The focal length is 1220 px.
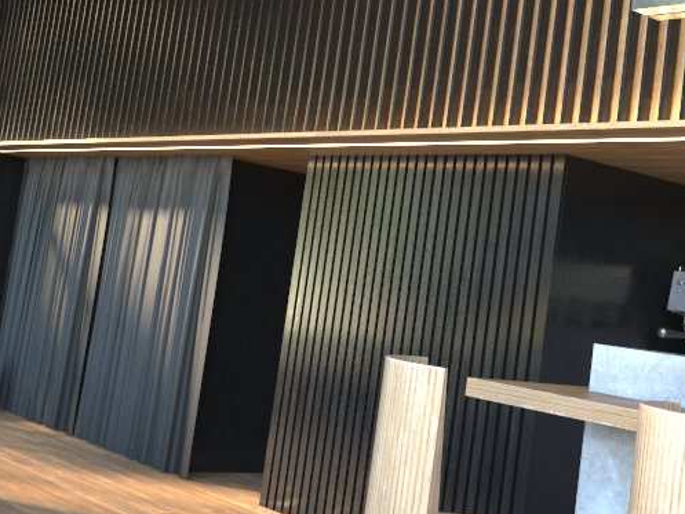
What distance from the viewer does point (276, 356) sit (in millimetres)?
8408

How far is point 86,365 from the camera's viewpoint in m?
9.04

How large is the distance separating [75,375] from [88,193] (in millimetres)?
1349

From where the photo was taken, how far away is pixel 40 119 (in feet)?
30.0

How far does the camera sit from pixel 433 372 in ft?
9.40

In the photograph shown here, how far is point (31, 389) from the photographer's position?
380 inches

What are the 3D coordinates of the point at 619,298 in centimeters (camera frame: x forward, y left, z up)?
(592, -135, -20)

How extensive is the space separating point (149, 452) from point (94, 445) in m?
0.70

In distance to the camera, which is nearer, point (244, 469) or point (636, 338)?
point (636, 338)

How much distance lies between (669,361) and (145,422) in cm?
512

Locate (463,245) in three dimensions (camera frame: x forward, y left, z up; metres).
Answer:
(6.11, -0.61, 0.06)

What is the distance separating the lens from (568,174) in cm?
565

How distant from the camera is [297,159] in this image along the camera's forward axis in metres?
7.54

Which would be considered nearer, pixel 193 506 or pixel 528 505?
pixel 528 505

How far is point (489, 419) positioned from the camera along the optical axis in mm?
5811

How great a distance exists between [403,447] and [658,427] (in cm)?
72

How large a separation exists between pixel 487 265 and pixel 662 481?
12.0 feet

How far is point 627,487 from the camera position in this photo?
378cm

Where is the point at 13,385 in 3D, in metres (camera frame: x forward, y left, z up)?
(9.93, 2.57, -0.99)

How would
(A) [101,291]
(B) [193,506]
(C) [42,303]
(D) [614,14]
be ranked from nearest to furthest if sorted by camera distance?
(D) [614,14], (B) [193,506], (A) [101,291], (C) [42,303]

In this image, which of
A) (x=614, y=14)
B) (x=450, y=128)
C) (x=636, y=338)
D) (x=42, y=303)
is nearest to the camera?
(x=614, y=14)

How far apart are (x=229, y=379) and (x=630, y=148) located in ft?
12.5

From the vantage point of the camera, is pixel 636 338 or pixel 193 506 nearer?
pixel 636 338
